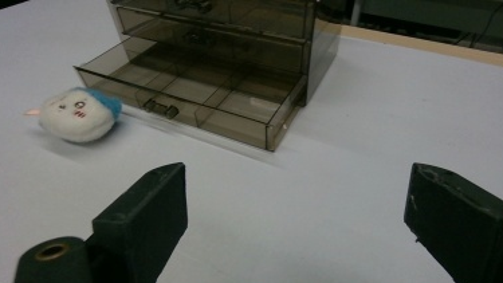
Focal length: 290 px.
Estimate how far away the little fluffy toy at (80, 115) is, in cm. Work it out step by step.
Real span ≈ 5.9 cm
Endpoints: (46, 101), (110, 127)
Span in the image = √((110 − 46)² + (127 − 101)²) = 69 px
Distance from the camera = focal length × real span / span in the image = 290 × 5.9 / 69 = 24.8 cm
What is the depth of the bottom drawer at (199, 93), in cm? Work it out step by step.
Real span ≈ 22.9 cm
Endpoints: (80, 66), (293, 114)
Span in the image = √((293 − 80)² + (114 − 66)²) = 218 px
Distance from the camera = focal length × real span / span in the image = 290 × 22.9 / 218 = 30.5 cm
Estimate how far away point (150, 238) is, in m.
0.073
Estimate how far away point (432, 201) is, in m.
0.082
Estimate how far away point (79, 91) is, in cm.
25.7
